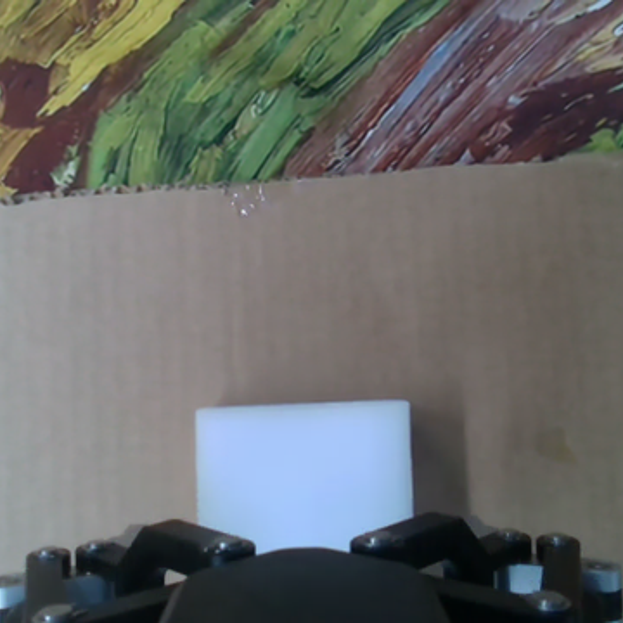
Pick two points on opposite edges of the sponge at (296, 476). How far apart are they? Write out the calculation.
True size ≈ 6.7 cm
Endpoints: (195, 479), (410, 473)
Apparent size = √((410 − 195)² + (479 − 473)²) = 215 px
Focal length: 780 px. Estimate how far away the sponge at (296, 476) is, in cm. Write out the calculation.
Distance from the camera = focal length × true size / apparent size = 780 × 6.7 / 215 = 24.3 cm
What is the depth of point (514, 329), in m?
0.282
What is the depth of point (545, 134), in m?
0.295
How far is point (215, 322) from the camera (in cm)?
28.3
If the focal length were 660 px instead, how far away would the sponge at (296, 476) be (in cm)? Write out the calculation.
Distance from the camera = focal length × true size / apparent size = 660 × 6.7 / 215 = 20.6 cm
